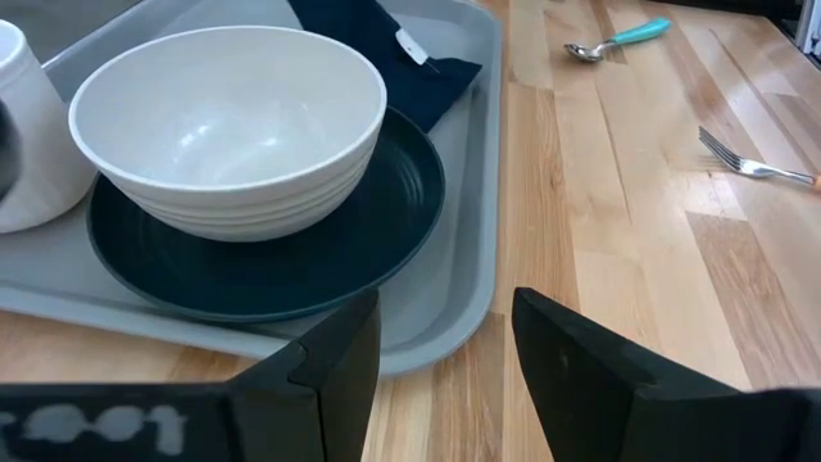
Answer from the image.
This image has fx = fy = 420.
Measured at the fingertips, my distance to the white cup is 24.6cm.
Right now, the tray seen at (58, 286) is 22.7cm from the gripper tips.
